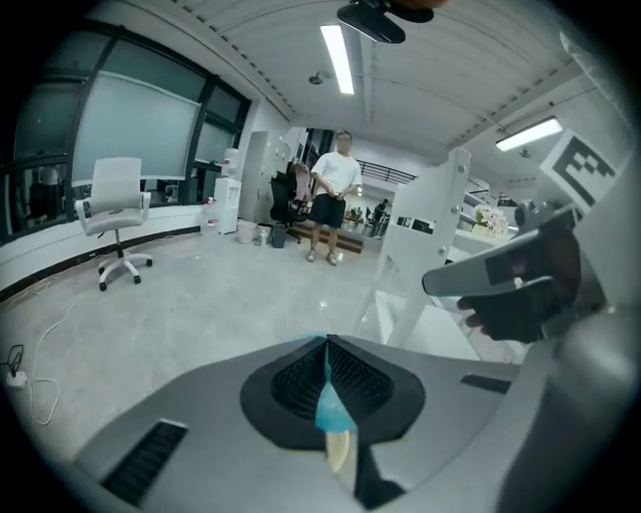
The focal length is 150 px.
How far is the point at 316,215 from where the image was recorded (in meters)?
1.83

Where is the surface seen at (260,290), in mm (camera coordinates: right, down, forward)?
(-487, 226, 1115)

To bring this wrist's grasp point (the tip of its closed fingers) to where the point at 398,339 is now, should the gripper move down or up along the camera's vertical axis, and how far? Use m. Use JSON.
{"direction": "down", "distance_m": 0.098}

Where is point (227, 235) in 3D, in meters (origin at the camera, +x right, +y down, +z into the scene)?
(-1.452, -0.385, 2.054)

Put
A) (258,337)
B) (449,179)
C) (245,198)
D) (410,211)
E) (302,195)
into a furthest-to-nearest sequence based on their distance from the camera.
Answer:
(302,195) → (245,198) → (258,337) → (410,211) → (449,179)

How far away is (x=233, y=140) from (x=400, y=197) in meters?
3.31

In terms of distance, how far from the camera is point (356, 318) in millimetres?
1088

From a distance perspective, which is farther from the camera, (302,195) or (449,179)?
(302,195)

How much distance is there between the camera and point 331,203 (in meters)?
1.77

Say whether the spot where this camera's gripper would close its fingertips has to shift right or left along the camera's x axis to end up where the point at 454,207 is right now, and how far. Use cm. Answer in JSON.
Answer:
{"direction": "right", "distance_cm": 18.1}

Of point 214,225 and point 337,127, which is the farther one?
point 337,127

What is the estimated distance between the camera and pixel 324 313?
1062mm

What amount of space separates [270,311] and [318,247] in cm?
177.5

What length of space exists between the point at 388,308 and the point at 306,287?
3.021 ft

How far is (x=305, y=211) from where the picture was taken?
157.35 inches

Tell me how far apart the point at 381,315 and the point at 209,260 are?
157.2 cm

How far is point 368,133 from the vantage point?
2.69 m

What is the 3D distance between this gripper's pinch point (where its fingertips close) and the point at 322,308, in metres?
1.04

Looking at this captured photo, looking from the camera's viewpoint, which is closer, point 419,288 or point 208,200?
point 419,288

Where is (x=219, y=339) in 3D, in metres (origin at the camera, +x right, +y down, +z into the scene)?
(-0.529, 0.399, 0.631)

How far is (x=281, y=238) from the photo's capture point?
6.764 feet

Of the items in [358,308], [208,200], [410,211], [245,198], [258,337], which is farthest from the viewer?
[245,198]

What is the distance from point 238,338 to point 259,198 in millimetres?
2508

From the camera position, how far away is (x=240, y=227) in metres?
1.88

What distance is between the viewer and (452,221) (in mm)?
178

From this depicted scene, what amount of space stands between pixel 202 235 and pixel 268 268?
4.228 ft

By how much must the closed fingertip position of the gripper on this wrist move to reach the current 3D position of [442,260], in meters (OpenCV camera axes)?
(0.173, -0.055, 0.085)
